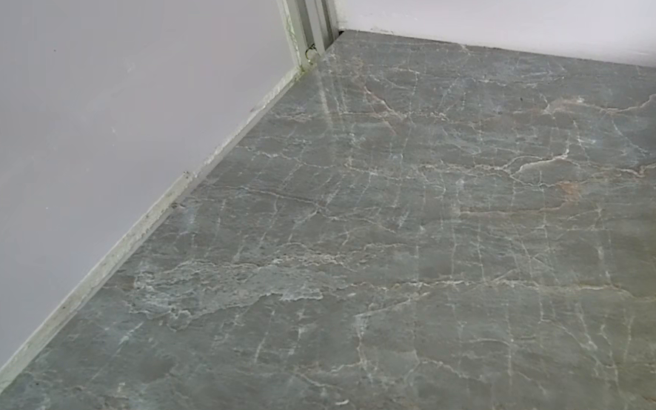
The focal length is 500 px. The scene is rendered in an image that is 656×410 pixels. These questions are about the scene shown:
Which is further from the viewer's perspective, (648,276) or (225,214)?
(225,214)

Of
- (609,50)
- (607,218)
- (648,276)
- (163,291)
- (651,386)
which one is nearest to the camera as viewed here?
(651,386)

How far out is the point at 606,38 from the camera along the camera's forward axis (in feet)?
1.251

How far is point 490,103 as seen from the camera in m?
0.346

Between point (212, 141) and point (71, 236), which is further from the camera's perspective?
point (212, 141)

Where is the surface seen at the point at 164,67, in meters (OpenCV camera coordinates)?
(-0.099, -0.084, 0.377)

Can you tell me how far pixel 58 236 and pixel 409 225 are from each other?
7.64 inches

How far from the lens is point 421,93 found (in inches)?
14.60

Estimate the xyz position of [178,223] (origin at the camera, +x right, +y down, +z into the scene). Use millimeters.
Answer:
(-78, 10, 321)

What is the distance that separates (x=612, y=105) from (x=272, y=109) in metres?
0.246

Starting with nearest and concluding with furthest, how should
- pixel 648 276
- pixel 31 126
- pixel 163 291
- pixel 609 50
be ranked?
pixel 648 276 → pixel 163 291 → pixel 31 126 → pixel 609 50

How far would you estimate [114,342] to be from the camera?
0.882 ft

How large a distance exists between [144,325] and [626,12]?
0.391 meters

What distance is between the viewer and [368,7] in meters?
0.478

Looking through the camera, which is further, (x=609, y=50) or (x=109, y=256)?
(x=609, y=50)

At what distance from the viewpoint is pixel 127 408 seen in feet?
0.789

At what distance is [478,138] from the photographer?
321mm

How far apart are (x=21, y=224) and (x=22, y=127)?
46 millimetres

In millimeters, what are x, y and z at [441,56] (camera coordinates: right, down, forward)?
(94, -114, 404)

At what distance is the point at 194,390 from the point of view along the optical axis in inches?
9.40

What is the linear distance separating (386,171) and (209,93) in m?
0.163

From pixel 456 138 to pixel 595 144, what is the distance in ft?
0.303

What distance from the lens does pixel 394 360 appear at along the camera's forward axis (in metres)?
0.222
